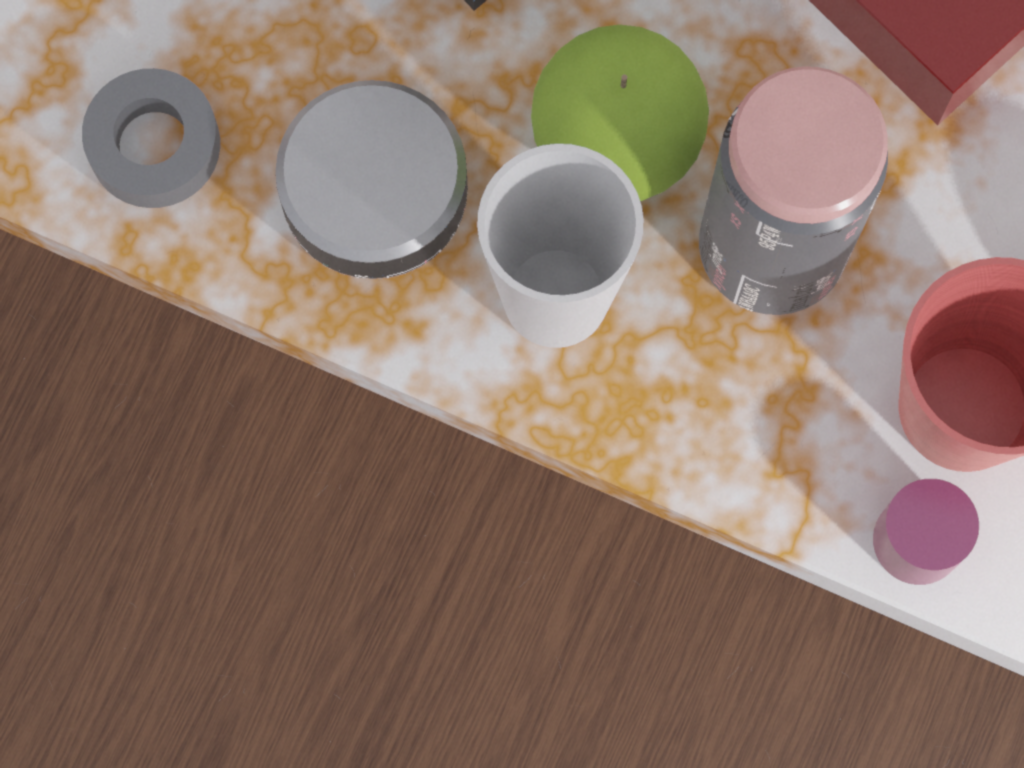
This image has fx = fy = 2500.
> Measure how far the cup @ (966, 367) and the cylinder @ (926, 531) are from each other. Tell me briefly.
Approximately 9.2 cm.
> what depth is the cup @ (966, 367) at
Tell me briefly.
Looks like 111.6 cm.
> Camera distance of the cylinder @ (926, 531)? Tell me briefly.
Somewhere near 106.2 cm.
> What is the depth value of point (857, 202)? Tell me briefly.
About 98.9 cm.
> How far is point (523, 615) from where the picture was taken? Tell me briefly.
Roughly 175.3 cm from the viewpoint.
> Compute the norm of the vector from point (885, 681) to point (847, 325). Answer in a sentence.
The distance is about 67.0 cm.
